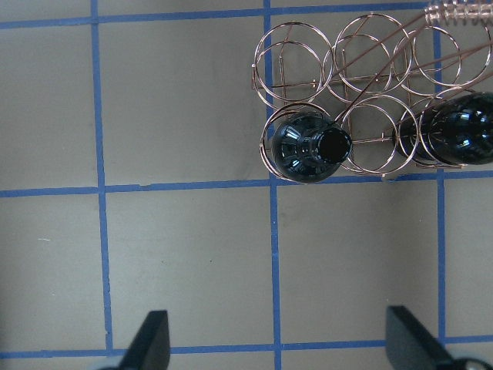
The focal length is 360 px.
Question: in gripper-cam coordinates, is the basket located at (361, 84) an up move or a down move?
Answer: up

Question: does the tool need to go right to center on the basket located at (361, 84)
Write 1 for yes and 0 for no.
Answer: 1

Question: Tool tip moves 19 centimetres along its heading. Still short of the basket located at (361, 84) afterwards? Write 1 for yes and 0 for no.
Answer: 1

